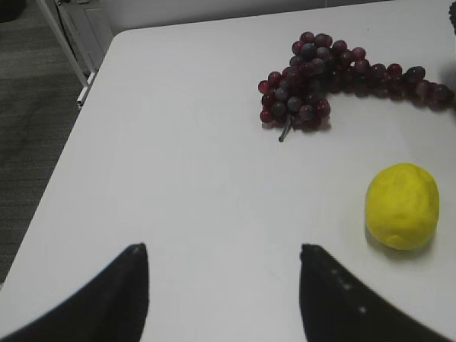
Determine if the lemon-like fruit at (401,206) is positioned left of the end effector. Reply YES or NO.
NO.
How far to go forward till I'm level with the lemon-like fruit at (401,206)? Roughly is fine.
Approx. 7 in.
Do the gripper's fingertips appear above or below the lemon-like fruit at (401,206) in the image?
Below.
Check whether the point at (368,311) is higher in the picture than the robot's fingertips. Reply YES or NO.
NO.
